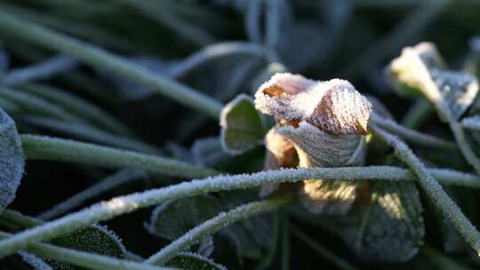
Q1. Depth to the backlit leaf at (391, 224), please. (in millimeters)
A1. The depth is 170 millimeters.

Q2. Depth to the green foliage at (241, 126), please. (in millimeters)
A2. The depth is 173 millimeters.

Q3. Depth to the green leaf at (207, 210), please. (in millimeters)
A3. The depth is 174 millimeters.

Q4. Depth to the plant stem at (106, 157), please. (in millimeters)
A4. The depth is 167 millimeters.

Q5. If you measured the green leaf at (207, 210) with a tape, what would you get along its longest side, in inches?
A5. Around 0.8 inches, longest side.

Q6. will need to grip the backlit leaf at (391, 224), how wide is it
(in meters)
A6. 0.010 meters

